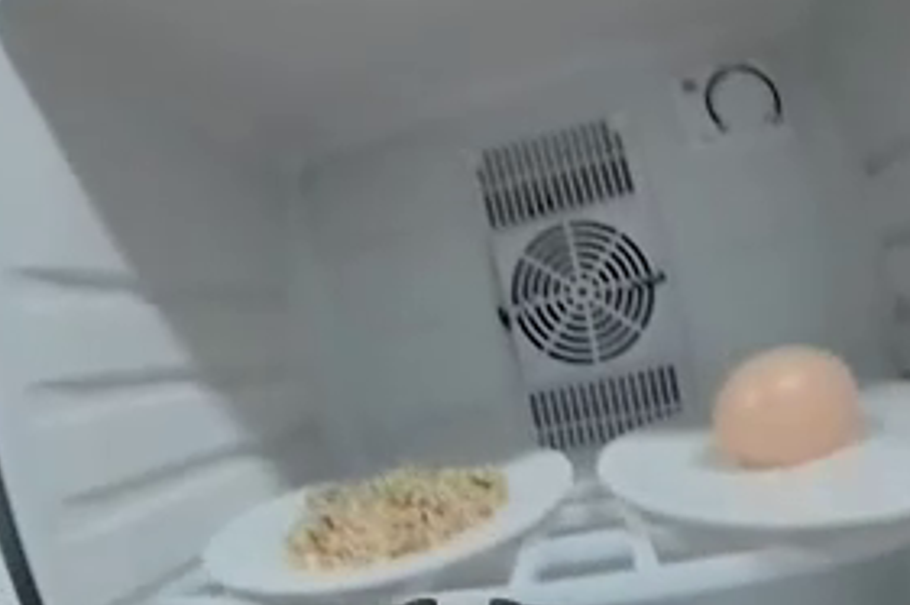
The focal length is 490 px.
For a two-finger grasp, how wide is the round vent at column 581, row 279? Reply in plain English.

The round vent at column 581, row 279 has a width of 8.3 centimetres.

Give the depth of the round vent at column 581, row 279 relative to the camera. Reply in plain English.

The camera depth at the round vent at column 581, row 279 is 27.4 centimetres.

